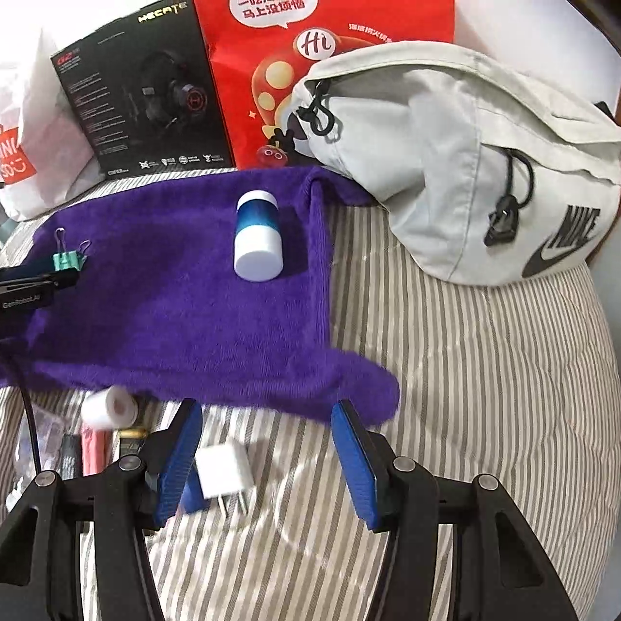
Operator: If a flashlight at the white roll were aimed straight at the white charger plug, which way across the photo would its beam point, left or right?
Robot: right
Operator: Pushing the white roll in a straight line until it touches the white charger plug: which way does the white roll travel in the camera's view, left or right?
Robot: right
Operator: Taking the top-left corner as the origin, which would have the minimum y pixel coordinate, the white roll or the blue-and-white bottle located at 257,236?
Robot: the blue-and-white bottle
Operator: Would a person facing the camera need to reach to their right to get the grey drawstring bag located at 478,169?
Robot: no
